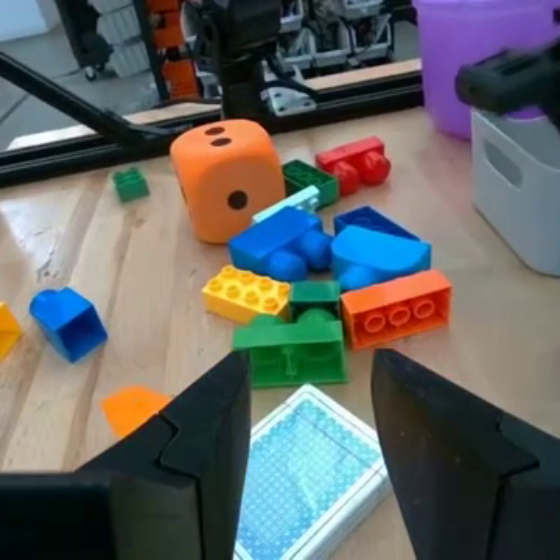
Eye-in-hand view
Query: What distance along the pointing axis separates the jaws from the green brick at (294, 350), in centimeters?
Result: Ignoring sideways offset, the green brick at (294, 350) is ahead of the fingertips along the approach axis by 15.9 cm.
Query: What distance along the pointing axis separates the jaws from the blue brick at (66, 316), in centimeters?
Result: Ignoring sideways offset, the blue brick at (66, 316) is ahead of the fingertips along the approach axis by 21.3 cm.
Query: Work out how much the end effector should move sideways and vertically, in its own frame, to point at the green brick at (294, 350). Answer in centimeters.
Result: The sideways and vertical offset from the gripper's axis to the green brick at (294, 350) is 0.8 cm right and 8.1 cm down.
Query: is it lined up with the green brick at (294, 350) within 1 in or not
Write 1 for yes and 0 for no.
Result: 0
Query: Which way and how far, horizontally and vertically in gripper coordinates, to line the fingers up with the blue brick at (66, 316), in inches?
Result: The alignment correction needed for the blue brick at (66, 316) in the tool frame is 5.6 in left and 3.3 in down.
